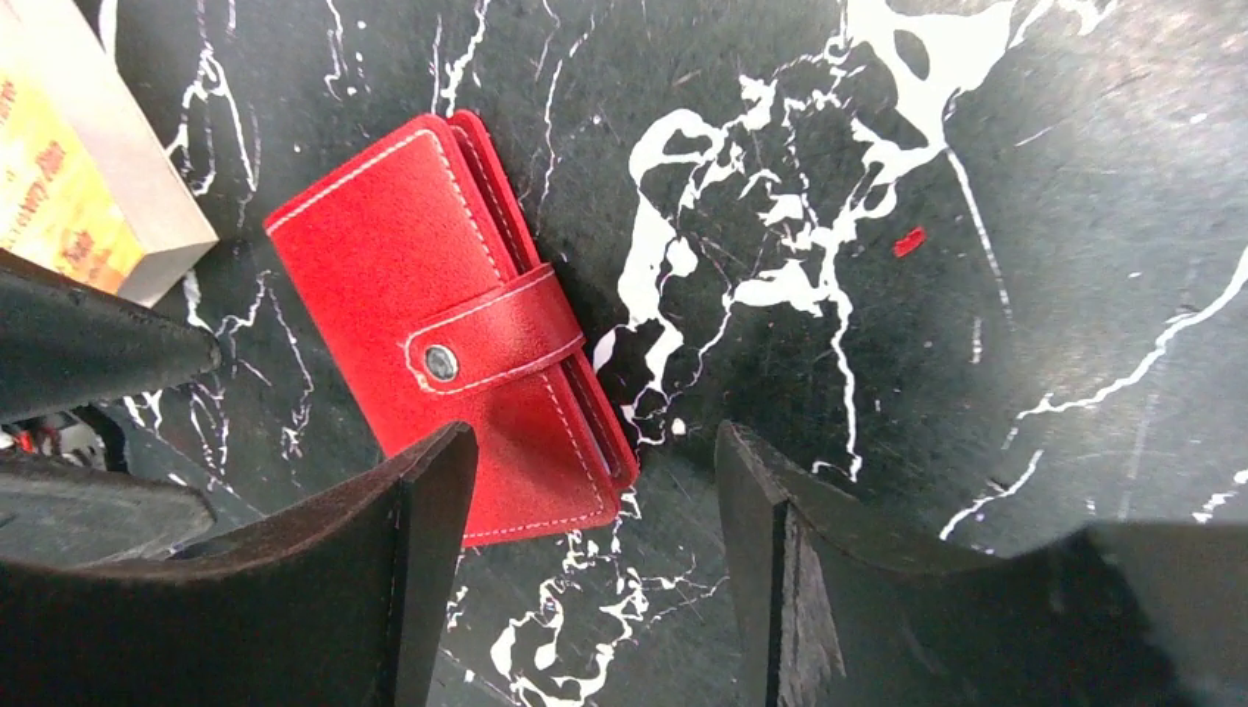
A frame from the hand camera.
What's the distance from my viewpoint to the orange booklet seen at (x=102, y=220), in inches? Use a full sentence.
The orange booklet seen at (x=102, y=220) sits 7.9 inches from the camera.
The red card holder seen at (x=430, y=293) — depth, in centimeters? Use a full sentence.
The depth of the red card holder seen at (x=430, y=293) is 15.3 centimeters.
